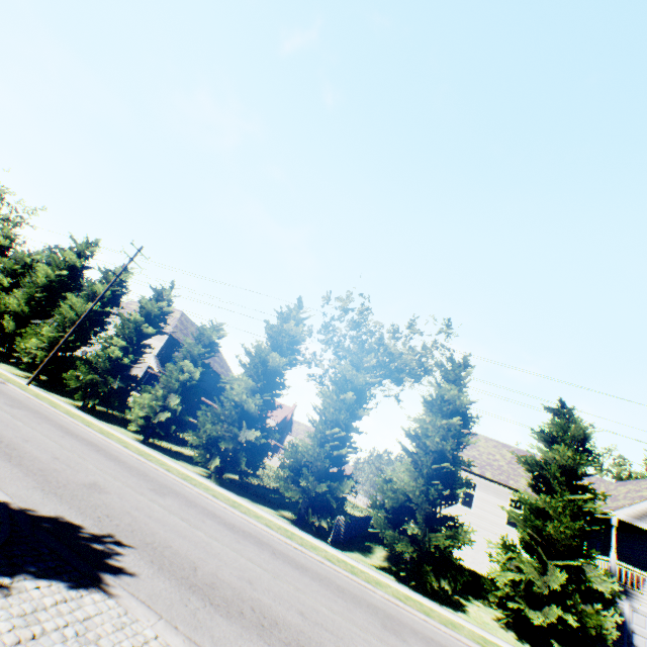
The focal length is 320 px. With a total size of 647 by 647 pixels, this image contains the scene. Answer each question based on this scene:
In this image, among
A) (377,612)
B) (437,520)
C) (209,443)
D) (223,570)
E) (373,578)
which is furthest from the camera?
(209,443)

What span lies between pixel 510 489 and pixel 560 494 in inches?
425

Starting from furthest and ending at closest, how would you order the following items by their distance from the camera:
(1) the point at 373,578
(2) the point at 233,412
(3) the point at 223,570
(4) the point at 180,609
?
(2) the point at 233,412, (1) the point at 373,578, (3) the point at 223,570, (4) the point at 180,609

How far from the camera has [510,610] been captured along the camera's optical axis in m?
14.1

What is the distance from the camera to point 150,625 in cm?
425

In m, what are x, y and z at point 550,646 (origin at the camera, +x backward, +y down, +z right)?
(-13.42, 13.40, 9.42)

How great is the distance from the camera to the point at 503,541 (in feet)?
47.5

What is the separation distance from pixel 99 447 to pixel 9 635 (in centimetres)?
1200

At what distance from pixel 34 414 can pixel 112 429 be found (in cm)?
590

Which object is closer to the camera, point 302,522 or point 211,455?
point 302,522

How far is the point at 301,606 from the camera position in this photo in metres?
7.12

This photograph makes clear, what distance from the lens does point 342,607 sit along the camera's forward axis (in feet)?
27.0

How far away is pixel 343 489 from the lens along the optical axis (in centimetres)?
1614

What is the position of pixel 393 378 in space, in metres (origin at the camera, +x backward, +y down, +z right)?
(-39.25, 6.68, 8.52)

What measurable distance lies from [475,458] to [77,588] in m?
28.2

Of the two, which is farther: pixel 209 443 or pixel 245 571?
pixel 209 443

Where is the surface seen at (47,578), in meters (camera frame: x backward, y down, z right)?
(-4.19, 3.31, -3.58)

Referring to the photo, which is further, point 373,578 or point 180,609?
point 373,578

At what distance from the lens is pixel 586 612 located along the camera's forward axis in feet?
39.9

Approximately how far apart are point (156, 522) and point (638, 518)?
2491cm

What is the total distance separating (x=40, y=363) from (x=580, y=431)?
109 feet

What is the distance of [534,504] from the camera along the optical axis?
14898 mm

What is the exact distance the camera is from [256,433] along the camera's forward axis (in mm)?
17953
